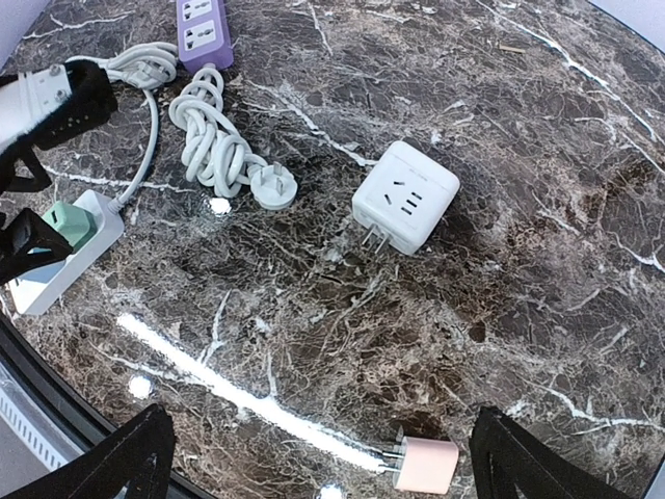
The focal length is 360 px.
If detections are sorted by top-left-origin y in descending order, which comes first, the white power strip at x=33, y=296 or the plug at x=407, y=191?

the white power strip

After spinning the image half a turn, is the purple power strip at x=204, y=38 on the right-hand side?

yes

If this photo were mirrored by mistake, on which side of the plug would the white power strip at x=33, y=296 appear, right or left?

right

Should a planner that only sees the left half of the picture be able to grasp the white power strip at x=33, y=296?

yes

